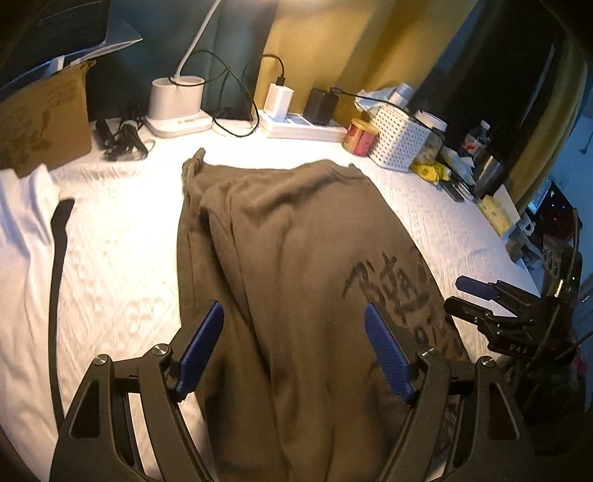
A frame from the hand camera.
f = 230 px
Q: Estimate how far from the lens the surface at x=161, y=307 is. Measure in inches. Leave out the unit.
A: 5
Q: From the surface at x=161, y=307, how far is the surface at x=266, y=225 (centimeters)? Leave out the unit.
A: 10
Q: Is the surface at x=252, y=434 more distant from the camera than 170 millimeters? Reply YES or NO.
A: NO
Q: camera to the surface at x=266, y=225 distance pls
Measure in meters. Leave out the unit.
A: 0.18
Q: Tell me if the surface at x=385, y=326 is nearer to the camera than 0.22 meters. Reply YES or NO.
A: YES
